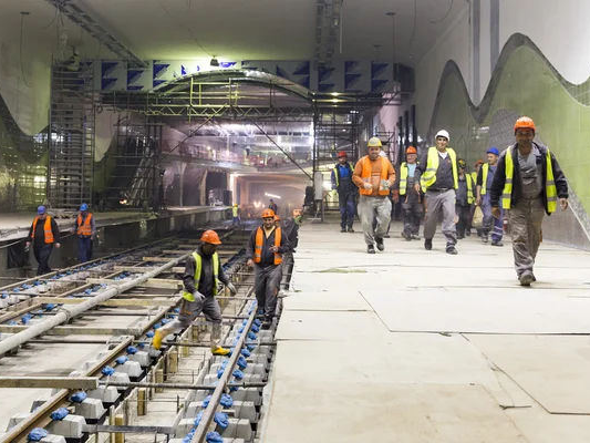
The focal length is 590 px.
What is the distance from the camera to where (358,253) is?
8014 millimetres

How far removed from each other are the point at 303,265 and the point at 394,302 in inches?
95.4

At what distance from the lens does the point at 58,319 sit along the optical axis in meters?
7.50

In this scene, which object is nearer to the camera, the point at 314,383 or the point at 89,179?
the point at 314,383

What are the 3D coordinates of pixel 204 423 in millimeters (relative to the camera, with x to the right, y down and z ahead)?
(-434, 966, 2819)

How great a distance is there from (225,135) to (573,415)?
3893cm

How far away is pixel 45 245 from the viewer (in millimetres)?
12713

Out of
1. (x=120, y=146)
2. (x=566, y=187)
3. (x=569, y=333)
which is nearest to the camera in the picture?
(x=569, y=333)

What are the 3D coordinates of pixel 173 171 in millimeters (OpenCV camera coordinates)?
(-7498, -3104, 36359)

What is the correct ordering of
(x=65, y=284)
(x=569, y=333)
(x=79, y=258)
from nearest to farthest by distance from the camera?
(x=569, y=333), (x=65, y=284), (x=79, y=258)

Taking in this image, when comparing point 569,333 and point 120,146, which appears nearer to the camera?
point 569,333

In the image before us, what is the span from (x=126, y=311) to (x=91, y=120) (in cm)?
1486

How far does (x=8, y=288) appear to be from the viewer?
10196mm

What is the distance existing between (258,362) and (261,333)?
1433 mm

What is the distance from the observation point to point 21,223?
14982 mm

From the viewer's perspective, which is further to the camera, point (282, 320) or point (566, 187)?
point (566, 187)

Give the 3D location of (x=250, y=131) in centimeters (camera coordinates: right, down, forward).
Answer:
(-303, -619, 4036)

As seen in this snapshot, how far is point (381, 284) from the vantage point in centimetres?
521

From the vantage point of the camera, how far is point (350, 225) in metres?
12.9

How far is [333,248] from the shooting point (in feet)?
28.6

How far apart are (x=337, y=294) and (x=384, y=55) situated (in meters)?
17.7

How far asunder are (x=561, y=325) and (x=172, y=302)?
6.32m

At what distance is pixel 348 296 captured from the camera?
463 centimetres
